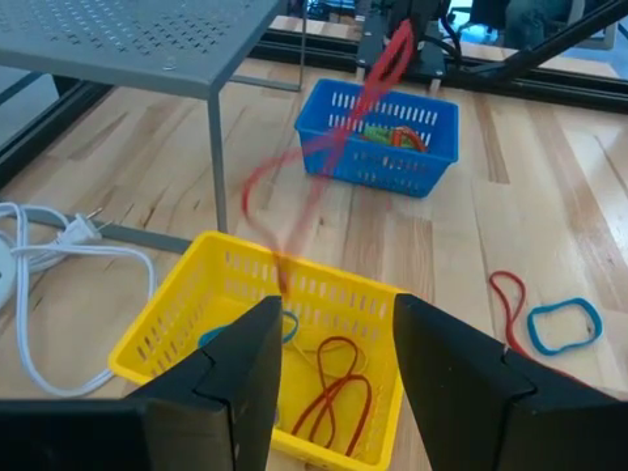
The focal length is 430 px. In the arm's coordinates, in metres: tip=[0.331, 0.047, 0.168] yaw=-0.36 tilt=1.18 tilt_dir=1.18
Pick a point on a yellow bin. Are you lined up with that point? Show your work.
Yellow bin: pixel (221, 276)
Spot straight below the gripper: below the picture
Gap right in the picture ≈ -0.063 m
Gap up in the picture ≈ 0.142 m
Picture right, in the arm's axes = (cos(yaw), sin(yaw)) = (cos(-0.36), sin(-0.36)) = (0.936, -0.352)
Picture up, in the arm's axes = (-sin(yaw), cos(yaw)) = (0.352, 0.936)
Move = gap right × picture right + gap up × picture up = -0.063 × (0.936, -0.352) + 0.142 × (0.352, 0.936) = (-0.009, 0.155) m
New position = tip + move = (0.331, 0.047) + (-0.009, 0.155) = (0.322, 0.202) m
Length of the move = √((-0.009)² + 0.155²) = 0.155 m
Lined up (within 0.02 m)? 0.155 ≥ 0.02, so no
